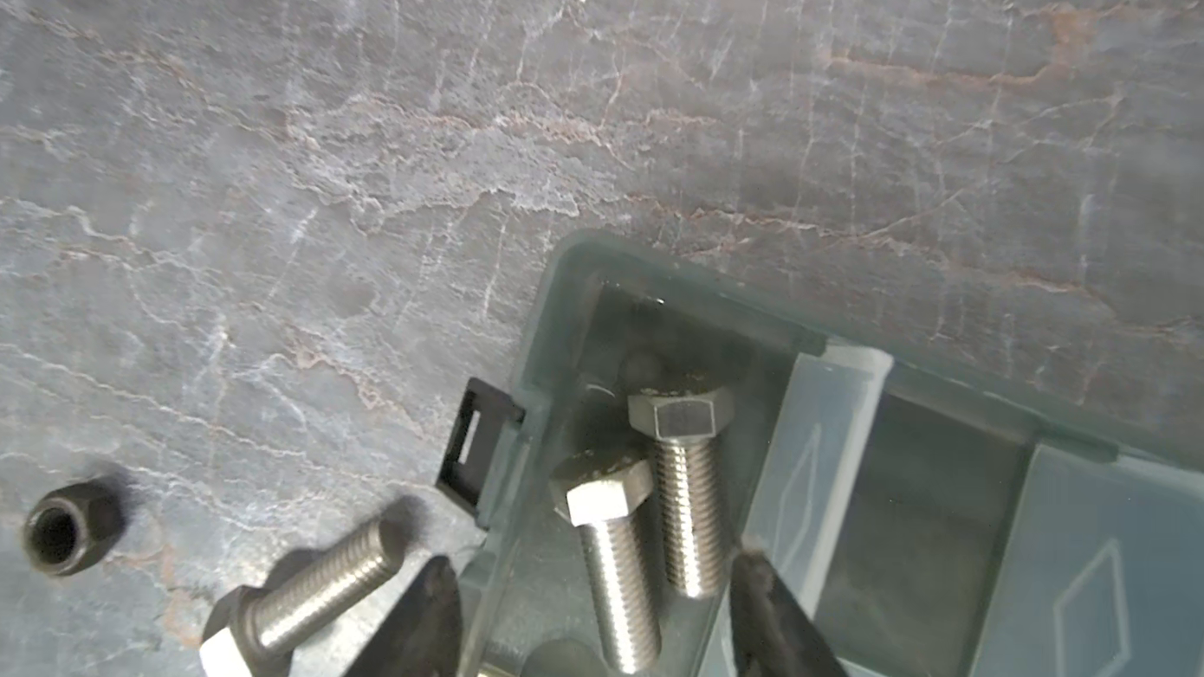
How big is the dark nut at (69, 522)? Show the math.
True size ≈ 2.2 cm
Edges: (59, 489), (85, 568)
Size in pixels = √((85 − 59)² + (568 − 489)²) = 83 px
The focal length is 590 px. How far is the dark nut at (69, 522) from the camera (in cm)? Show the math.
Depth = focal length × true size ÷ size in pixels = 590 × 2.2 ÷ 83 = 15.6 cm
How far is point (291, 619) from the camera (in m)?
0.163
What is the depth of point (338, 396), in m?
0.171
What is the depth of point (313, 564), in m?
0.164
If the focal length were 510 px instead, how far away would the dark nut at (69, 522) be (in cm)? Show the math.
Depth = focal length × true size ÷ size in pixels = 510 × 2.2 ÷ 83 = 13.5 cm
